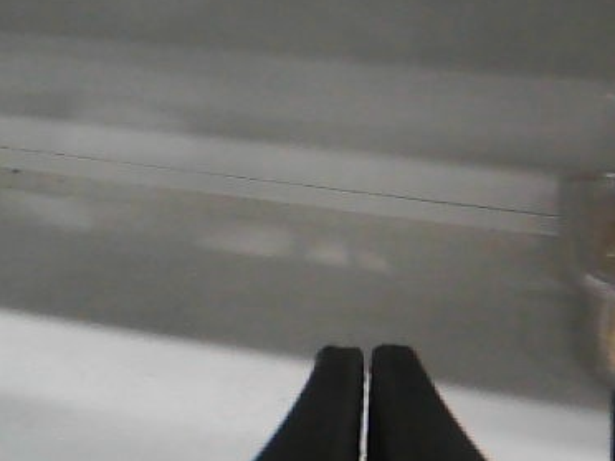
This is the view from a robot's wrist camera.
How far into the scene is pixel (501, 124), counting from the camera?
The camera is 604 mm from pixel (501, 124).

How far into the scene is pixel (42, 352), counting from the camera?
The camera is 512 mm from pixel (42, 352).

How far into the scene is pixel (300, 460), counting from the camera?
The camera is 86 mm from pixel (300, 460).

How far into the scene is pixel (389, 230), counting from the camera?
The camera is 637 mm from pixel (389, 230).

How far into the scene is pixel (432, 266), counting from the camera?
The camera is 582 mm from pixel (432, 266).

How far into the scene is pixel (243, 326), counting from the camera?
The camera is 527 mm from pixel (243, 326).

